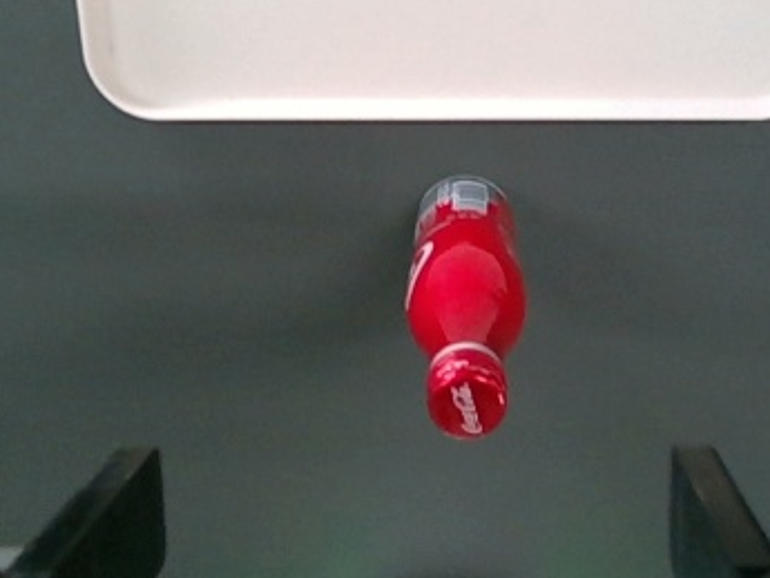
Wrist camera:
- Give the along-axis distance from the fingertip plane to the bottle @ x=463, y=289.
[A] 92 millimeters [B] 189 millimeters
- B
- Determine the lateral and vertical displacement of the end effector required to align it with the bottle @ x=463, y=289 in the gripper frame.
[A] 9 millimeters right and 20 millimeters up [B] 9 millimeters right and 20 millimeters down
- B
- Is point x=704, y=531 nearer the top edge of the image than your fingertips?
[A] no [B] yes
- A
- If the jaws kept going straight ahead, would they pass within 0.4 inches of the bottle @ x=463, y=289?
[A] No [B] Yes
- A
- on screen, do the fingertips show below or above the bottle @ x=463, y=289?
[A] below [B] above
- A
